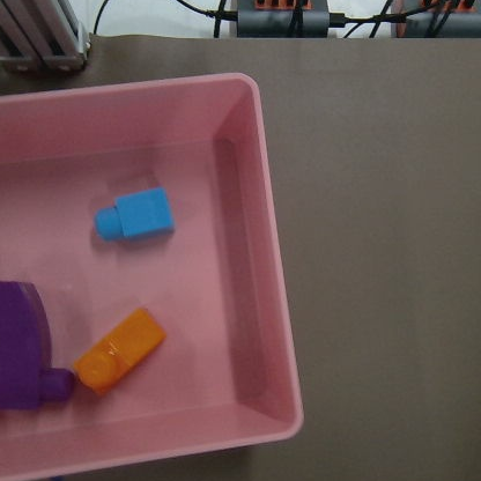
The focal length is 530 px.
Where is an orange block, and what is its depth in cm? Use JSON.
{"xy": [121, 348], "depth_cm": 39.7}
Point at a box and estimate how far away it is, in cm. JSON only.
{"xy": [276, 285], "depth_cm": 35.1}
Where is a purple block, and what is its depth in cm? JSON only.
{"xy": [14, 361], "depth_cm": 39.5}
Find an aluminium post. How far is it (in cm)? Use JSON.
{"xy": [21, 29], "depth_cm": 38.3}
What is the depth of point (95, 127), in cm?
39.9
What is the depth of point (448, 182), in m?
0.47
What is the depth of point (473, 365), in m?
0.46
